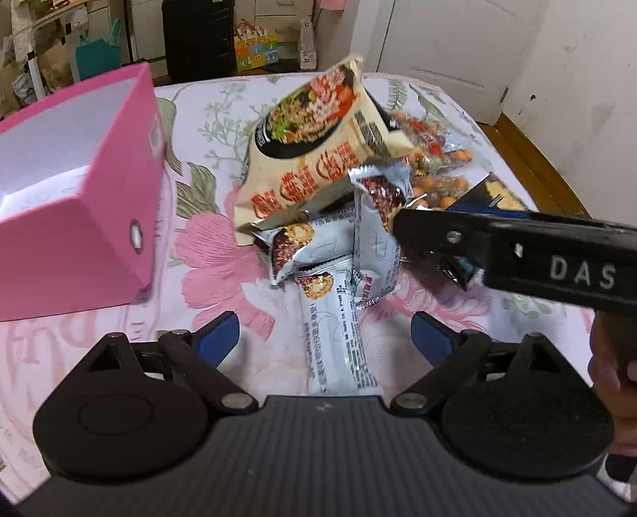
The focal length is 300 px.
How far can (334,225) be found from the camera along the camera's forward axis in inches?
8.36

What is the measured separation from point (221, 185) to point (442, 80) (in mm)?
1412

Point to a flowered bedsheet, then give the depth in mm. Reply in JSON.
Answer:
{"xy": [223, 254], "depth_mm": 219}

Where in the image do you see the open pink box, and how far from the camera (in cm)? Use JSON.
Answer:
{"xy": [80, 207], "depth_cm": 11.2}

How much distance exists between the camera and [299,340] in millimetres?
190

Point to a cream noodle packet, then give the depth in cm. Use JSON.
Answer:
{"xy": [318, 151], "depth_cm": 19.5}

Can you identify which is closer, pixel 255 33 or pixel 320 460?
pixel 320 460

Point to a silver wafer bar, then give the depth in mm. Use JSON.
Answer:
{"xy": [339, 338], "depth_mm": 182}

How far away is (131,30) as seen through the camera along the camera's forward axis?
1.015 m

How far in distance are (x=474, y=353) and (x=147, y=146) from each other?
277mm

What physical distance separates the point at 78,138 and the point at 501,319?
0.473m

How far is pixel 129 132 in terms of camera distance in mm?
177

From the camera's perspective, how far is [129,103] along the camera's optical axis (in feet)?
0.572

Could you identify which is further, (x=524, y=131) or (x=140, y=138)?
(x=524, y=131)

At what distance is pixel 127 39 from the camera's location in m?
0.969

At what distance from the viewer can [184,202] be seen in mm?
251

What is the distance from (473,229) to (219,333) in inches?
4.17

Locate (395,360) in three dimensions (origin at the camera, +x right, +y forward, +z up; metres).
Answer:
(0.051, 0.189, -0.078)

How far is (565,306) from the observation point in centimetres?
22.9

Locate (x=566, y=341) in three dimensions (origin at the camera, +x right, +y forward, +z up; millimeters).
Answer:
(243, 208, -94)
